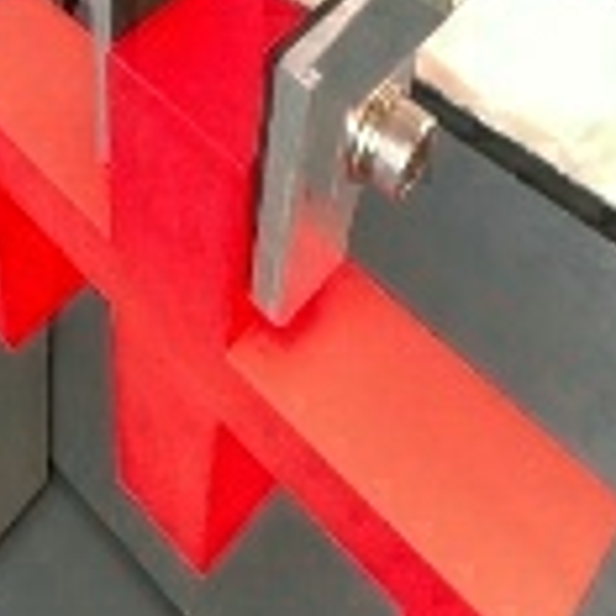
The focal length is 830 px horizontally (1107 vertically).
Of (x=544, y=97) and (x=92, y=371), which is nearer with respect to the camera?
(x=544, y=97)

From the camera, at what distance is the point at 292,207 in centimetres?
12.4

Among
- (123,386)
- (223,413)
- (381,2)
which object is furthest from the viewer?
(123,386)

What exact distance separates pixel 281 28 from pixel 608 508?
8.3 centimetres

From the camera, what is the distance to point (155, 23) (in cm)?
14.2

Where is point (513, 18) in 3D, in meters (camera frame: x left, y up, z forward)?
(-0.087, 0.094, 0.383)

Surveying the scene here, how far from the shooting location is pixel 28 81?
181 millimetres

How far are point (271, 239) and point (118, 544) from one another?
296 millimetres

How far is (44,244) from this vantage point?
217 millimetres

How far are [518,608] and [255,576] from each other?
0.24 m

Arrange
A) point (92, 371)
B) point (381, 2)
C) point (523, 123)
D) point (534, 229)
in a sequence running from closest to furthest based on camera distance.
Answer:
point (381, 2) → point (534, 229) → point (523, 123) → point (92, 371)

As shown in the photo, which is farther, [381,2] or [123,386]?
[123,386]

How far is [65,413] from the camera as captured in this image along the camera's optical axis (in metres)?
0.41

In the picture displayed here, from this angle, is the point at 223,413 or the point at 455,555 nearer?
the point at 455,555

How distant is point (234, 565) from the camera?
1.218 ft

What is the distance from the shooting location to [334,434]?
0.15 meters

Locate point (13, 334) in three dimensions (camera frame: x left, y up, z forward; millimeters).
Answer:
(83, -5, 224)

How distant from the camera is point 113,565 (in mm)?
391

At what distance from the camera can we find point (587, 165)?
0.35 metres

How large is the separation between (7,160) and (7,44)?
0.03m

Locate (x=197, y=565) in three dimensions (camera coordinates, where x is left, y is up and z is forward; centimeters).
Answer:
(2.7, -4.8, 20.1)

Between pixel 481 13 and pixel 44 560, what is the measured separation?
0.28 m

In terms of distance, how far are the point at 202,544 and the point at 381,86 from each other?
106 millimetres
